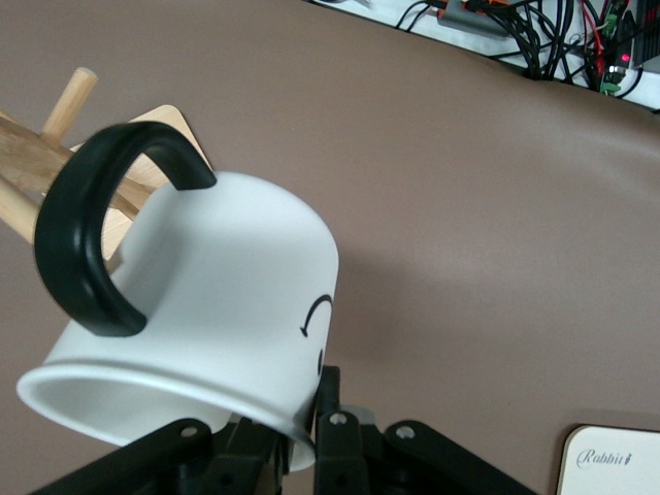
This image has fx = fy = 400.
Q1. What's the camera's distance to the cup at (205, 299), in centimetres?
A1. Maybe 11.5 centimeters.

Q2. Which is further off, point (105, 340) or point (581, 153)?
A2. Point (581, 153), it's more distant.

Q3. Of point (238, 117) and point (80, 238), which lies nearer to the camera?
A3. That's point (80, 238).

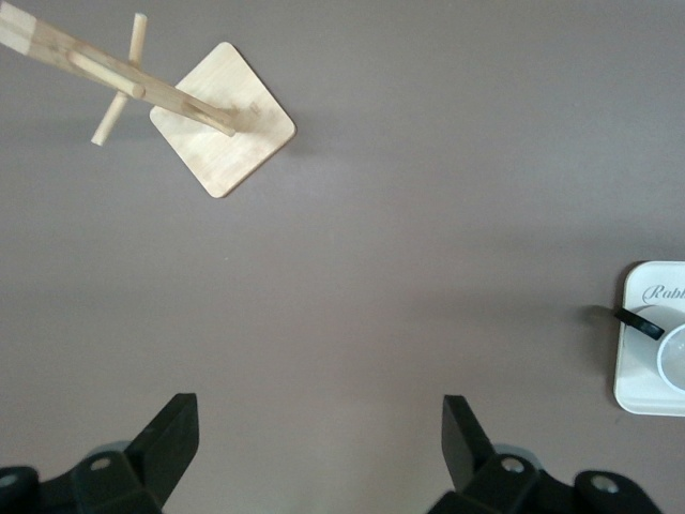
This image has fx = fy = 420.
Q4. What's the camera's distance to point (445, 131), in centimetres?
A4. Maybe 56.8 centimeters.

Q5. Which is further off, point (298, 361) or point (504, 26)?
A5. Point (298, 361), it's more distant.

